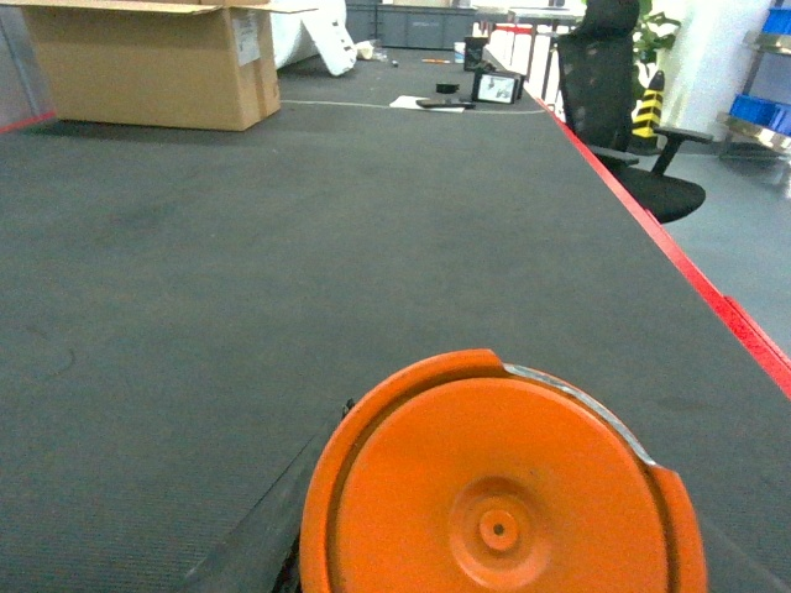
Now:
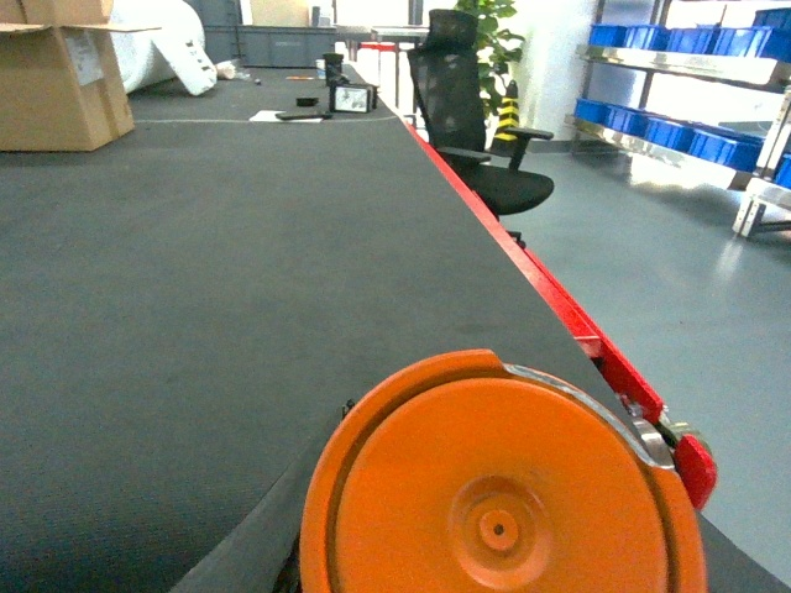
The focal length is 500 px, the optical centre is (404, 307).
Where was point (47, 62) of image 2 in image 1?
[213, 42]
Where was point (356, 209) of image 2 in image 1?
[512, 220]
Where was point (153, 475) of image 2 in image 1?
hidden
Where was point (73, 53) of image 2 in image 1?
[237, 34]
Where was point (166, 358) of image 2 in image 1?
[321, 389]
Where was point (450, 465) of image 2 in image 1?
moved
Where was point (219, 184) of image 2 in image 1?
[364, 177]
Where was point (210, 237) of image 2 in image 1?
[359, 240]
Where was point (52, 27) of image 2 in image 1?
[222, 8]
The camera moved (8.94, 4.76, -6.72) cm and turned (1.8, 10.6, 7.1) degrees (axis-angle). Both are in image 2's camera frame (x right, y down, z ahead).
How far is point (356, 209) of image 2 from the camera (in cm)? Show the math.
In image 1: (512, 220)
Lens distortion: small
With the camera's turn undone = (512, 220) rotated by (-1.8, -10.6, -7.1) degrees = (408, 231)
Parallax in x = 408 - 356 = 52 px
Pixels from centre = 408 - 404 = 4 px
Depth = (focal length * move right - pixels from centre * move ahead) / parallax = (500 * 8.94 - 4 * (-6.72)) / 52 = (4470 - (-26.88)) / 52 = 4496.88 / 52 = 86.5 cm
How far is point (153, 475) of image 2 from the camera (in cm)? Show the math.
In image 1: hidden, so can't triangulate
Depth by eye ≈ 36.1 cm
